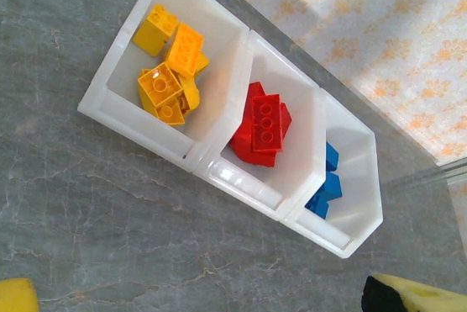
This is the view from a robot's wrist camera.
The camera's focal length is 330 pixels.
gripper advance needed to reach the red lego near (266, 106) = 31 cm.
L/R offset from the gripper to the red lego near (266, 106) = Right by 8 cm.
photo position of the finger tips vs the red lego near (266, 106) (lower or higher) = Lower.
